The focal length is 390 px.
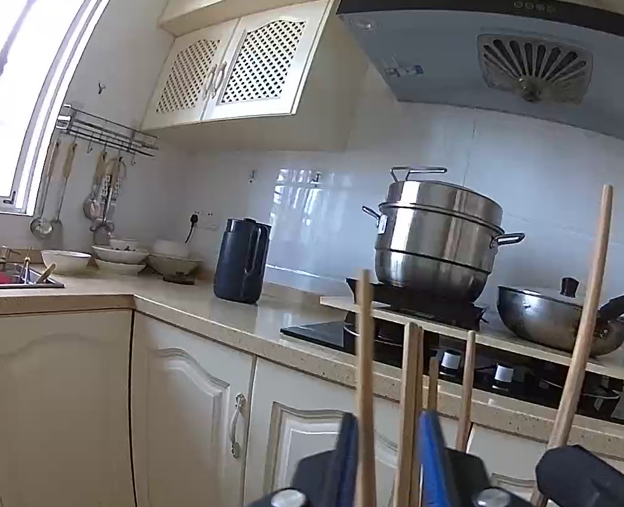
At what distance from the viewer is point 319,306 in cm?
121.9

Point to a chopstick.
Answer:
(364, 383)

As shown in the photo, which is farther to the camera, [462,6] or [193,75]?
[193,75]

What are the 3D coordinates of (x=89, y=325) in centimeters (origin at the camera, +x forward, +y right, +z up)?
(77.2, -51.1, -13.4)

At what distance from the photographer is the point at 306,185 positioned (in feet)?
4.433

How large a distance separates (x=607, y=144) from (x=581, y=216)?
9.91 inches

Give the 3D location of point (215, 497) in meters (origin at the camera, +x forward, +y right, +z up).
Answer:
(0.735, -0.242, -0.526)

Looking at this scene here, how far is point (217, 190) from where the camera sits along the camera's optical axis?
1549mm

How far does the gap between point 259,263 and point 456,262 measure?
0.546 meters

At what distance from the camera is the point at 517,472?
45.0cm

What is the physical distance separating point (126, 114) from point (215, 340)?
1052mm

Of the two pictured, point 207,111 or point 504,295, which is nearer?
point 504,295

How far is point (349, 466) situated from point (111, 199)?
1.486 meters

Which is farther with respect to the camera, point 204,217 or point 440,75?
point 204,217

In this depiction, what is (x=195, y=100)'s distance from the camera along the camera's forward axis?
124.4 centimetres

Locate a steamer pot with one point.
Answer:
(439, 244)

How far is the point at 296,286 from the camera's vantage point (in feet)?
4.349

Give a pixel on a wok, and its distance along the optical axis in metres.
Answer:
(566, 317), 0.571 metres

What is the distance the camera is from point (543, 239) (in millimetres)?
950

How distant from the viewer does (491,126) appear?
1054 millimetres

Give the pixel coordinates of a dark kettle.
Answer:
(240, 259)
